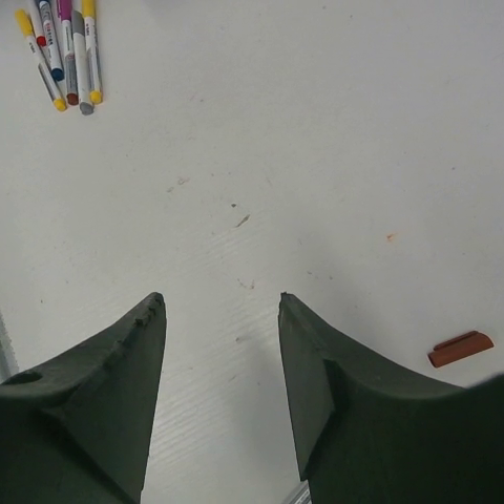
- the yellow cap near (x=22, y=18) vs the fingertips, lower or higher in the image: higher
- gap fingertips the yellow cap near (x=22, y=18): 44.8 cm
